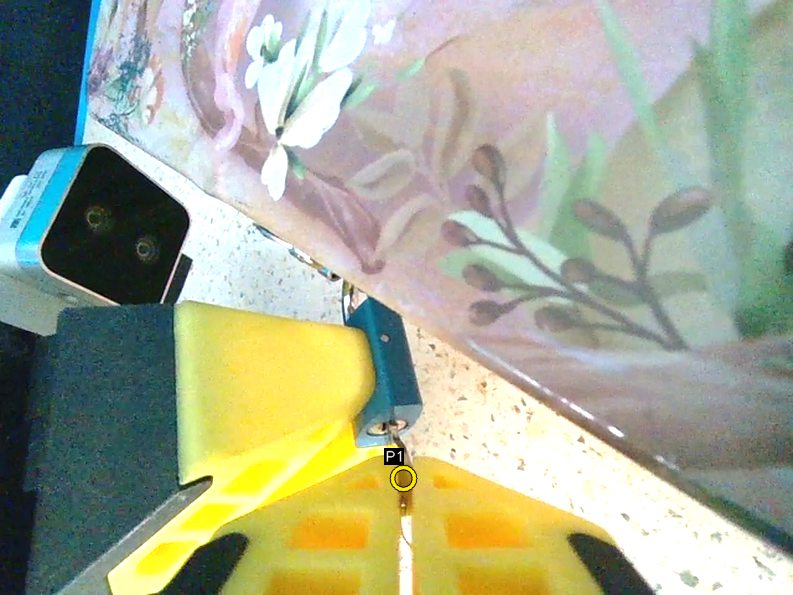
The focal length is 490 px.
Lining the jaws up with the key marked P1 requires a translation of 1 millimeter to the left and 9 millimeters up.
